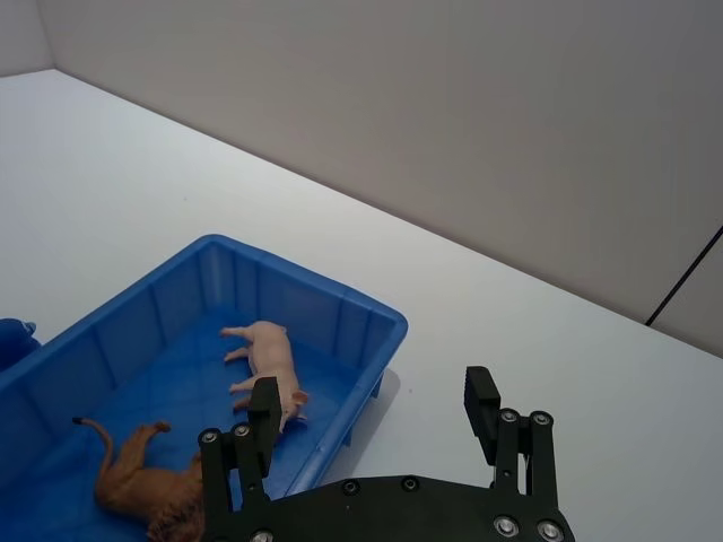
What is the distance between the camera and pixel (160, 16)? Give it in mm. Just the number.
583
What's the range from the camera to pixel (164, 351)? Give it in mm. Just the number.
342
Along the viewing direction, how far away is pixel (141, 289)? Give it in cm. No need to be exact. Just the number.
30
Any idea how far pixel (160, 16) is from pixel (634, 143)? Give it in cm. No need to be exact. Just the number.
58
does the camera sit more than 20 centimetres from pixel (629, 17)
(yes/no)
yes
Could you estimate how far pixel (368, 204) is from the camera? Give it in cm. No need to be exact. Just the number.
56
